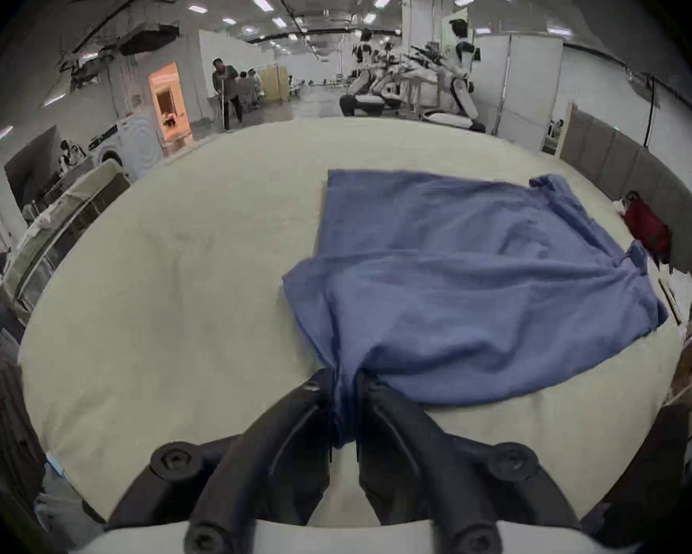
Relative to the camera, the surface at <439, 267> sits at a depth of 0.20 meters.
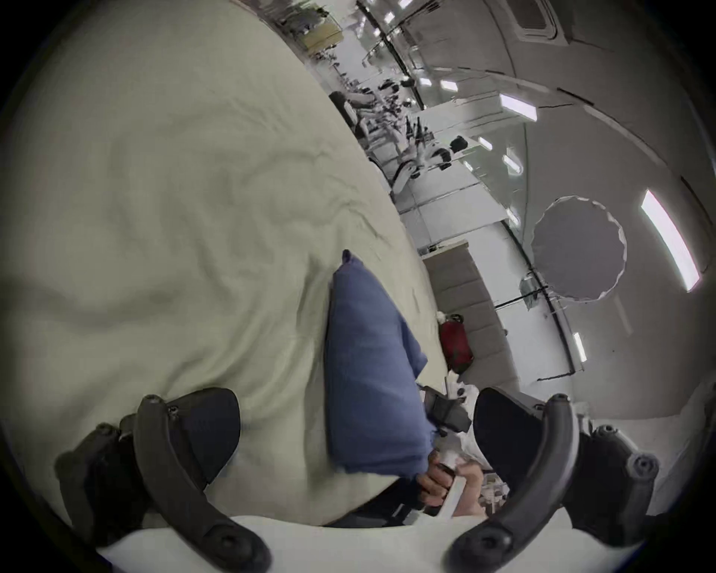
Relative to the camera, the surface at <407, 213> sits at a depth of 3.54 meters.
